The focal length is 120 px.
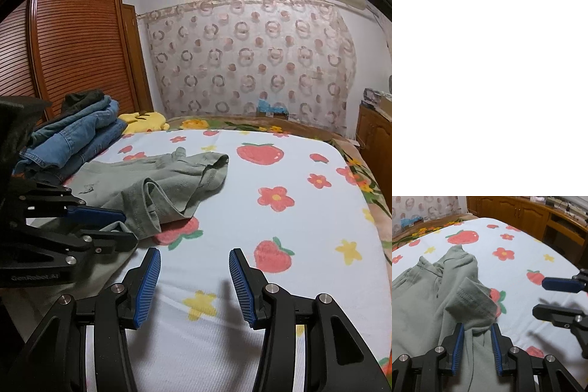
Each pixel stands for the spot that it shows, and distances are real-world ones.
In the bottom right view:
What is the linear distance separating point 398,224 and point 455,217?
97.9 centimetres

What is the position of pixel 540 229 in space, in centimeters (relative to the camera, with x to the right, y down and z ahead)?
(55.1, -68.2, 108.9)

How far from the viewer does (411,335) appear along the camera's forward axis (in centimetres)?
11.2

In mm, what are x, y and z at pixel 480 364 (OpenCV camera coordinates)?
(-7, 68, 103)

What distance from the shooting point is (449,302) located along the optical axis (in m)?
0.11

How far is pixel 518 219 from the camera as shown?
1.22m

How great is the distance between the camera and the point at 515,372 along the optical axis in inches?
2.50

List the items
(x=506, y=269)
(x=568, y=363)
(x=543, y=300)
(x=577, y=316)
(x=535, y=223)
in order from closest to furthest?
(x=577, y=316) → (x=568, y=363) → (x=543, y=300) → (x=506, y=269) → (x=535, y=223)

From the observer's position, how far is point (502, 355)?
76 millimetres

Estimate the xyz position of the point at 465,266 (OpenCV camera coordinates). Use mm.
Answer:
(-32, -35, 154)

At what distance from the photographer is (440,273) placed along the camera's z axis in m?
0.17

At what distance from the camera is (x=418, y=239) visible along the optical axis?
0.27m

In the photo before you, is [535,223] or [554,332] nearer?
[554,332]

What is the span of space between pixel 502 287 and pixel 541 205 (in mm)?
1339

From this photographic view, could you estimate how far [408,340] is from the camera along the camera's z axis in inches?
4.24

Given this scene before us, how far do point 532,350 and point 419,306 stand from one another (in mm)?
149

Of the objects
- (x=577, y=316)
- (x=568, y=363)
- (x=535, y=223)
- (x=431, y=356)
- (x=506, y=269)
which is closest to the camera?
(x=431, y=356)

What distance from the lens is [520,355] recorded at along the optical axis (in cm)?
7.2

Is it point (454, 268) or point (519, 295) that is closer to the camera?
point (454, 268)

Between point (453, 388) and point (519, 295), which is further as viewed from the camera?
point (519, 295)

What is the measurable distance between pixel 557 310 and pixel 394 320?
0.20 metres

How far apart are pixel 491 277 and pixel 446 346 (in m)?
0.13

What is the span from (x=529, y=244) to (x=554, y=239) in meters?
1.33
